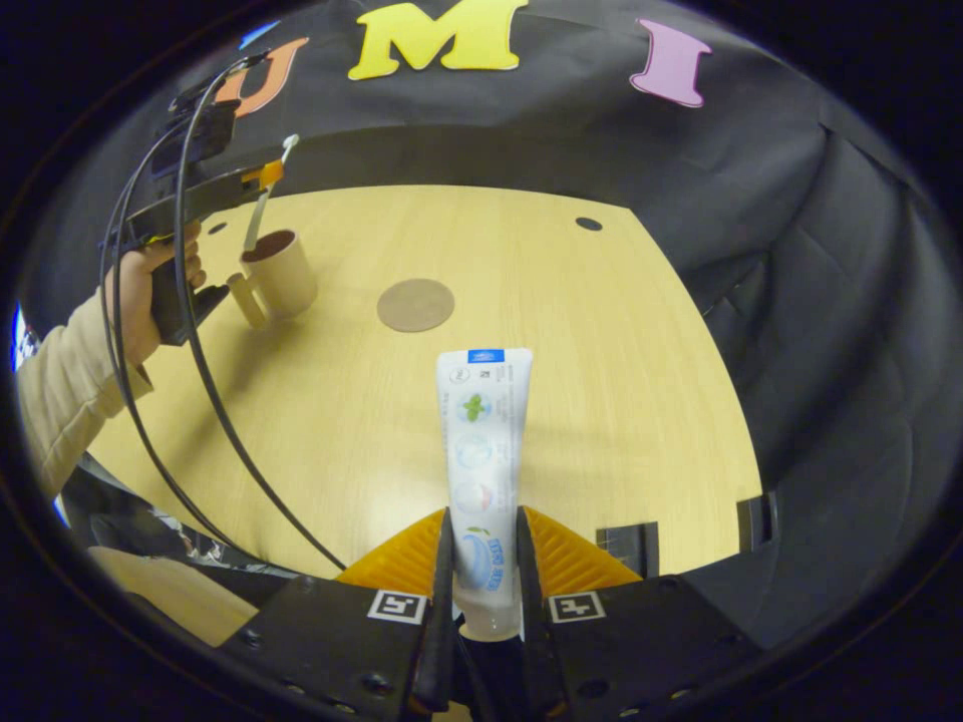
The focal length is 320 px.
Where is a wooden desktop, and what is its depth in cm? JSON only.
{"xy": [329, 401], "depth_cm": 29.2}
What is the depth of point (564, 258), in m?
0.47
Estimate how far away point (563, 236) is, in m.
0.51
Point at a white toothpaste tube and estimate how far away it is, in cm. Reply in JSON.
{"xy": [482, 451], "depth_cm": 12.0}
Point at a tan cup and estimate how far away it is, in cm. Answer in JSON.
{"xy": [279, 271], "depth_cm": 27.9}
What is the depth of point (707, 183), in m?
0.48
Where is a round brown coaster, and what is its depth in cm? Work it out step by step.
Position in the image: (415, 304)
Endpoints: (377, 310), (454, 300)
Size in the image = sqrt((454 - 377)**2 + (310 - 300)**2) = 78 px
Real size ~ 9.4 cm
Distance from the camera = focal length * real size / size in the image = 320 * 9.4 / 78 = 38.6 cm
